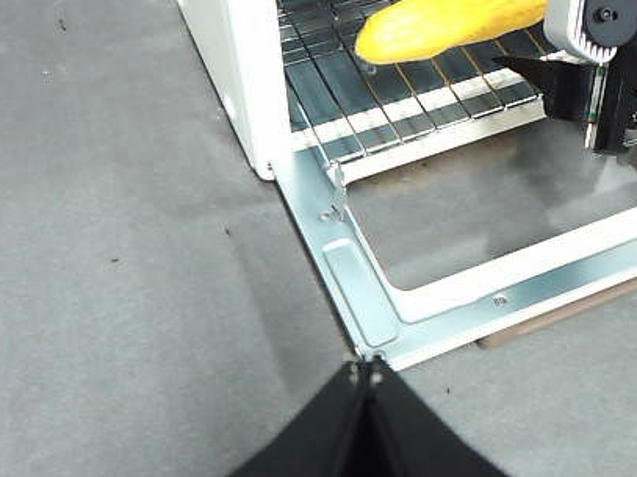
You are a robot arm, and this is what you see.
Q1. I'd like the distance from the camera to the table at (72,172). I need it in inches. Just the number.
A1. 19.8

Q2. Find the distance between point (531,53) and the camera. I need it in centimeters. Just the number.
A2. 46.1

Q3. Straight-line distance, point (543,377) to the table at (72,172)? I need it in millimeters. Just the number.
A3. 338

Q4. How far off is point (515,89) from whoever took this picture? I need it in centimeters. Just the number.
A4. 49.2

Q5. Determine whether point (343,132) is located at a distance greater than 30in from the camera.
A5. no

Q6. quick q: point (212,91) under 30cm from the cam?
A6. no

